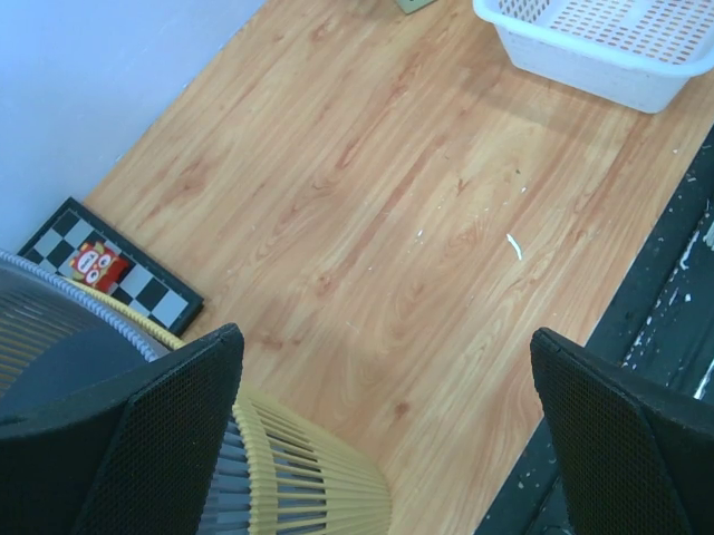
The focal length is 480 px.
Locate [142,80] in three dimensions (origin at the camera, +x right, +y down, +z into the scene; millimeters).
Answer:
(-321, -280, 741)

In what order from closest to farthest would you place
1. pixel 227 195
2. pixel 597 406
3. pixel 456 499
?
1. pixel 597 406
2. pixel 456 499
3. pixel 227 195

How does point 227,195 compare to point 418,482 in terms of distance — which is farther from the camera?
point 227,195

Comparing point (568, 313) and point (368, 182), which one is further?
point (368, 182)

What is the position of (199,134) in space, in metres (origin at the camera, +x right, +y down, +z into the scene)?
(-0.234, -0.199, 0.734)

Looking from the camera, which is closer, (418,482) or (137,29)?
(418,482)

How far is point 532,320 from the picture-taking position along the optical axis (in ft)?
1.54

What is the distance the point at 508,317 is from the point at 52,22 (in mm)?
660

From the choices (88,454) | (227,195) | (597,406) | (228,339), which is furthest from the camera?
(227,195)

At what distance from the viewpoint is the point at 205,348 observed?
0.12 meters

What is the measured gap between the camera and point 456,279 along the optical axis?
0.51 m

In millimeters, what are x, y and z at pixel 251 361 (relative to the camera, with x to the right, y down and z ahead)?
(-117, 106, 547)

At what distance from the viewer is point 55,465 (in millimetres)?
68

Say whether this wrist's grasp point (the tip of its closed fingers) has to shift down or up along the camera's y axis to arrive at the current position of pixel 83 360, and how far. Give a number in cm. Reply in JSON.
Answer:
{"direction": "down", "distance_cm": 4.4}

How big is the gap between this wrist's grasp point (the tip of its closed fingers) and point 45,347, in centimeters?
28.7

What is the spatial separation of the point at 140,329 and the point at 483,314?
365mm

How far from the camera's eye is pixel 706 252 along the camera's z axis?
44.5cm

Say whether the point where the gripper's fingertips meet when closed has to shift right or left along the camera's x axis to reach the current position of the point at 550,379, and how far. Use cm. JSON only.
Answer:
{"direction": "right", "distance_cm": 4.3}

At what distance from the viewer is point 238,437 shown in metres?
0.20

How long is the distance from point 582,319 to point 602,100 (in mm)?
274

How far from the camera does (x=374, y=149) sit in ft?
2.04

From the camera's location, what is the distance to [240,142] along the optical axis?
2.303ft

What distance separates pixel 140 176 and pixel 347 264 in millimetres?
378

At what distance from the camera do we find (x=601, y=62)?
0.47 m

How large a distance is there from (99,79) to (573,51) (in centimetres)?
62.3

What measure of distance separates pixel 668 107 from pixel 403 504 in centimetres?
51.3

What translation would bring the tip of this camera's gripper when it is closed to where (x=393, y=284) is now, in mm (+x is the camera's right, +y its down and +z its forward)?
(32, -1, 384)
